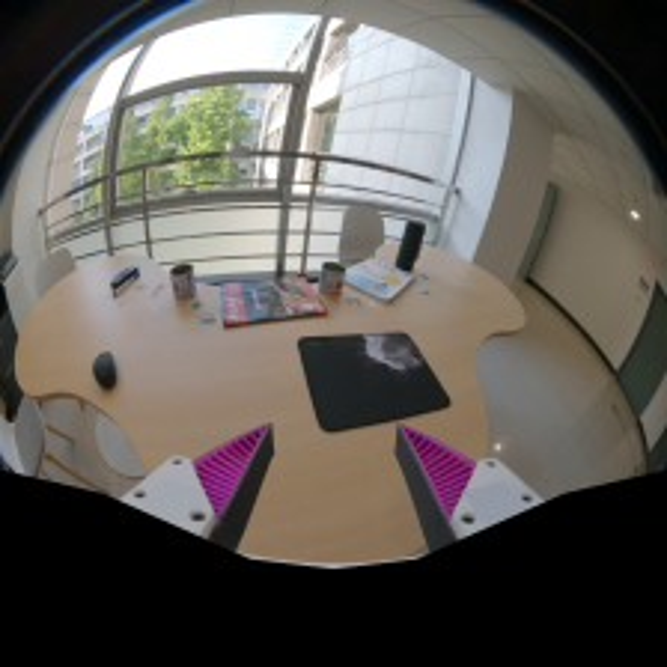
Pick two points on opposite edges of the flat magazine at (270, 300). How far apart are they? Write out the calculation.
True span ≈ 27.6 cm
Endpoints: (220, 304), (318, 297)
Span in the image = sqrt((318 - 220)^2 + (304 - 297)^2) = 98 px
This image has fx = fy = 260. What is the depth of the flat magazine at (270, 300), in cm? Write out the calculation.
Depth = focal length * true span / span in the image = 260 * 27.6 / 98 = 73.2 cm
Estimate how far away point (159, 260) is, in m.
1.693
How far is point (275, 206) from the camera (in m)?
1.797
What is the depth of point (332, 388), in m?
0.501
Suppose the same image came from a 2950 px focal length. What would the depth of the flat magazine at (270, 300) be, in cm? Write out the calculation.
Depth = focal length * true span / span in the image = 2950 * 27.6 / 98 = 830.8 cm
